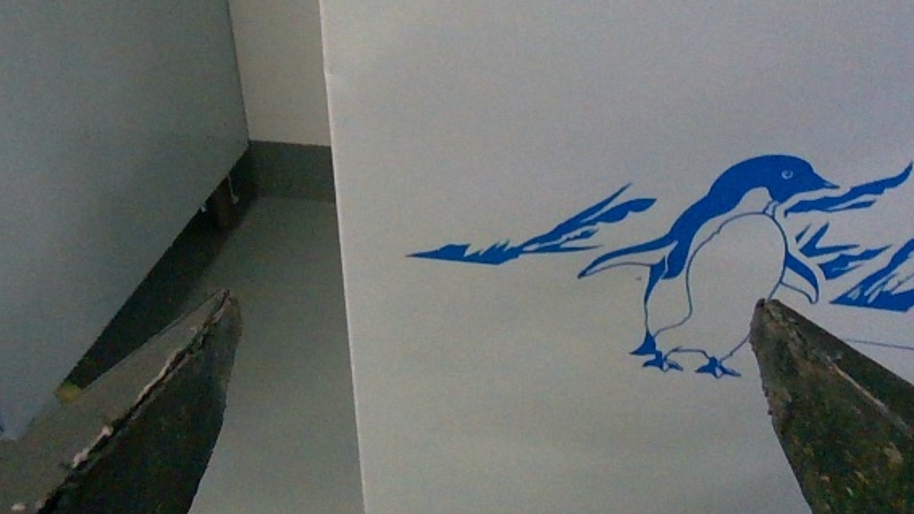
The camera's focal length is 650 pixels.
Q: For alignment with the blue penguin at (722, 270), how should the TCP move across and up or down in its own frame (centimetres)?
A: You'd move 12.3 centimetres right and 11.4 centimetres down.
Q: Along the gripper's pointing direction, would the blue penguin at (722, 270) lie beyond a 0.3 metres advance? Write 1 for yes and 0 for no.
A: 0
